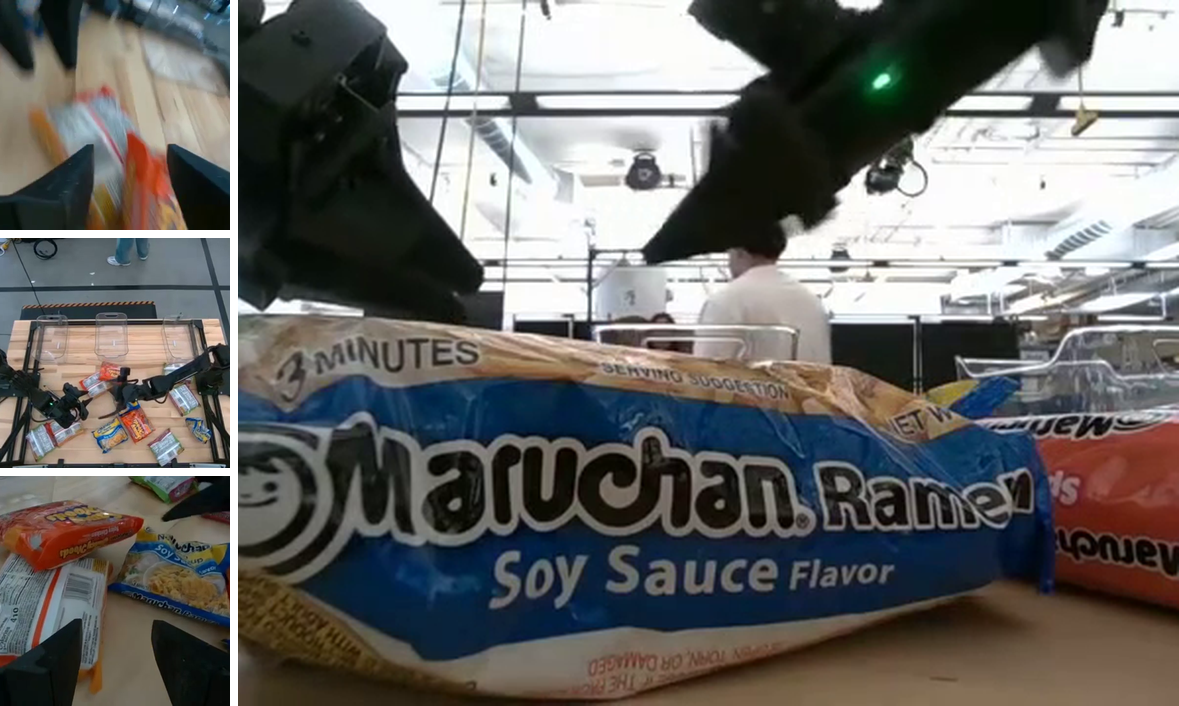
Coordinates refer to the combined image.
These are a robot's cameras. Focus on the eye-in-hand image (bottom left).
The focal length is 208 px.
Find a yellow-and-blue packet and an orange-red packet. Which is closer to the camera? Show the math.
Yellow-and-blue packet: pixel (182, 581), depth ≈ 23.1 cm
Orange-red packet: pixel (64, 530), depth ≈ 19.5 cm
Depths: 19.5 < 23.1
Answer: orange-red packet
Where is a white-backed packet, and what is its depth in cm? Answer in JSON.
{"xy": [35, 614], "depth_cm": 16.6}
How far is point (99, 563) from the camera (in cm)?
22.6
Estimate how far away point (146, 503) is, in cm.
40.2
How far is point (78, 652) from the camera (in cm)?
9.3
